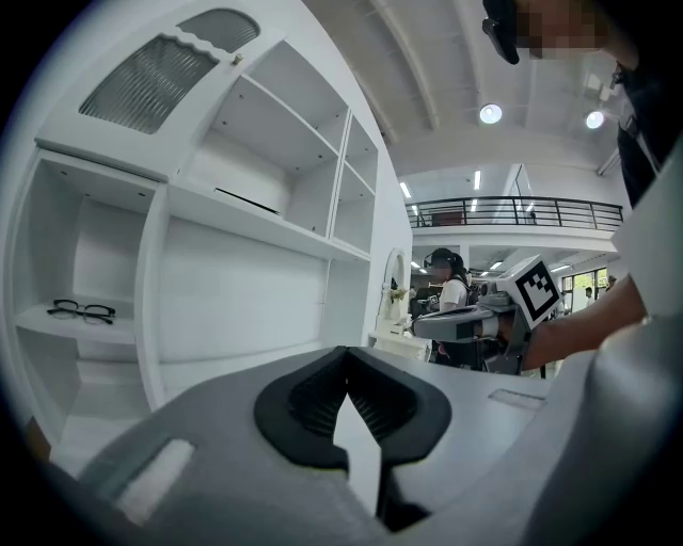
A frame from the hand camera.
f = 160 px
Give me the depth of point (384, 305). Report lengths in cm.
148.8 cm.
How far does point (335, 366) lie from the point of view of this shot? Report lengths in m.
0.088 m.
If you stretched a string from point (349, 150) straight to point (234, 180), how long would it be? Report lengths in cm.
65.1 cm.
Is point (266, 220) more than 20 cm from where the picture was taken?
Yes.
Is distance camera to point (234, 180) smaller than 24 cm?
No.
